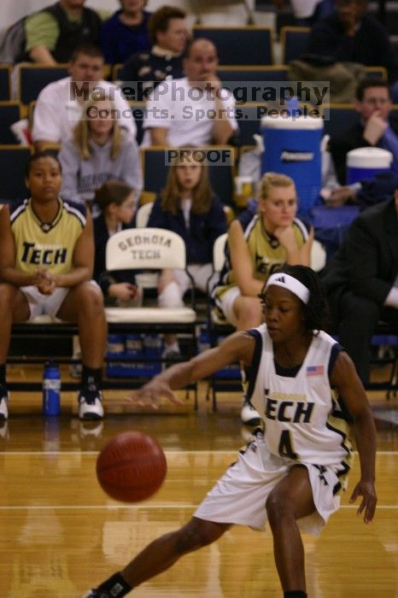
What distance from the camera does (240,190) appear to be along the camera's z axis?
17542 millimetres

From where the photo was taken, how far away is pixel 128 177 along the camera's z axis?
17348 millimetres

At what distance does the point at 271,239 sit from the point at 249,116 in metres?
4.50

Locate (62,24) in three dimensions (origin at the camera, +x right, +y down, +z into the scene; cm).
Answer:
(-117, -236, 2082)

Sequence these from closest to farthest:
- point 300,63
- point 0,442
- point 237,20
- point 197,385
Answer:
point 0,442, point 197,385, point 300,63, point 237,20

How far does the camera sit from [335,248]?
16524mm

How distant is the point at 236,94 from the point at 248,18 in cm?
373

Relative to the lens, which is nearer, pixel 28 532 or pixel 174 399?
pixel 174 399

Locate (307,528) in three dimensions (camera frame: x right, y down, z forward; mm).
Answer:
(367, 780, 8225)

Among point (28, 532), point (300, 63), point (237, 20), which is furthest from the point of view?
point (237, 20)

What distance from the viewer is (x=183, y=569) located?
9.32m

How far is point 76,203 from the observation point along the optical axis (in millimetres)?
14863

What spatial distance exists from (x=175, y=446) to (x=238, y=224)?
1.85 metres

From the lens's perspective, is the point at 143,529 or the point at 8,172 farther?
the point at 8,172

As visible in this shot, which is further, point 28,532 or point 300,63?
point 300,63

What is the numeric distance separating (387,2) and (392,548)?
585 inches

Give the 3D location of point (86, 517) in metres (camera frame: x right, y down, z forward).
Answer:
(-0.49, 0.96, 10.65)

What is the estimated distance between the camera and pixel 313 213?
54.5 feet

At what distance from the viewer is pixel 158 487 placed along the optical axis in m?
8.05

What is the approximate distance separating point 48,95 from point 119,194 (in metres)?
2.27

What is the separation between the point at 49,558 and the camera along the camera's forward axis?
9519 millimetres

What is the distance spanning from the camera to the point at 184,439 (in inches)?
529

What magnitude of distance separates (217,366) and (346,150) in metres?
10.2
